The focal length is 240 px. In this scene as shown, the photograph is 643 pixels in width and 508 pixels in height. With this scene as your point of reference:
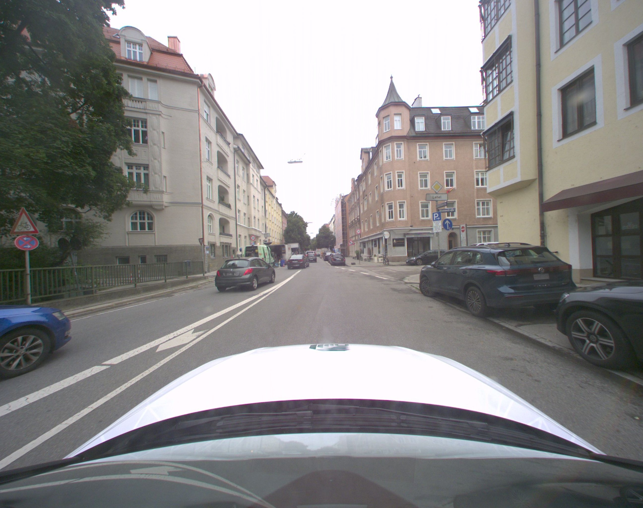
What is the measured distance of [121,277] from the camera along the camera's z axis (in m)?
9.71

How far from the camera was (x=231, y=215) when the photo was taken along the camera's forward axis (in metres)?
31.5

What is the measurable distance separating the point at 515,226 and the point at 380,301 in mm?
8116

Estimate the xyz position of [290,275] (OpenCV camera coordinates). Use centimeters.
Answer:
(-253, 164, 1713)

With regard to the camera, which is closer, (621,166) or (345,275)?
(621,166)

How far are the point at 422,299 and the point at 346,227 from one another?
5721 centimetres

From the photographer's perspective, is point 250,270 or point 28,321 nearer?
point 28,321

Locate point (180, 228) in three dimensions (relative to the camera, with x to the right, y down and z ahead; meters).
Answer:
(-13.52, -2.20, 22.37)

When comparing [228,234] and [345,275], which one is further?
[228,234]

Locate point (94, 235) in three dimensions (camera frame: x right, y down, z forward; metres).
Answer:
(-13.04, -0.94, 13.54)

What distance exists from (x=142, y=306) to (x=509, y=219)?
15.3m

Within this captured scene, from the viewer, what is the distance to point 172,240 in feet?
72.5

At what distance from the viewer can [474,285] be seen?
570 centimetres

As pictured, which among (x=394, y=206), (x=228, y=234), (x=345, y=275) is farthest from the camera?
(x=228, y=234)

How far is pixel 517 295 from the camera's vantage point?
486 cm

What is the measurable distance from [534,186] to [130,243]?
1102 inches

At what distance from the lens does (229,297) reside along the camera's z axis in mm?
8975

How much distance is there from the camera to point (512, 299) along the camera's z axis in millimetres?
4890

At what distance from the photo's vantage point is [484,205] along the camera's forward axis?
93.0ft

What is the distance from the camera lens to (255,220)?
41677 mm

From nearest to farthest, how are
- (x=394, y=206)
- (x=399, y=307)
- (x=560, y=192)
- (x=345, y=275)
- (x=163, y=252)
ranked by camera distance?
(x=399, y=307)
(x=560, y=192)
(x=345, y=275)
(x=163, y=252)
(x=394, y=206)

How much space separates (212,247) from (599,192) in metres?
27.4

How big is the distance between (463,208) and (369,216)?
13.8 metres
